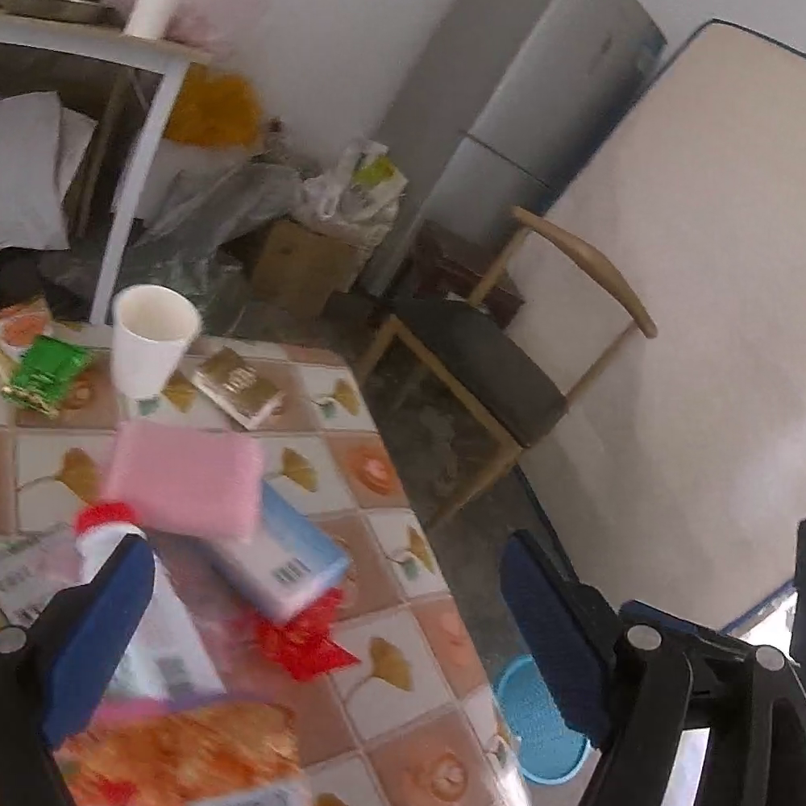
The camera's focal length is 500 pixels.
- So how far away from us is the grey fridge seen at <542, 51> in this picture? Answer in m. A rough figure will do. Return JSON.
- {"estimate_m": 1.23}
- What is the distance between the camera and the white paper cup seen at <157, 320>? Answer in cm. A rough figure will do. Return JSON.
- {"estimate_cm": 41}
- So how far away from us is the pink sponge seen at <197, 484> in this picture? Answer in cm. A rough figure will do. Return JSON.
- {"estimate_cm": 32}
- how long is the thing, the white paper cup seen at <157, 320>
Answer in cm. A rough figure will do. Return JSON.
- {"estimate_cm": 10}
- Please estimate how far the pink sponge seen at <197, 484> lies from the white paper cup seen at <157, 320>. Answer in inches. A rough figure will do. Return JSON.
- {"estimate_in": 7}
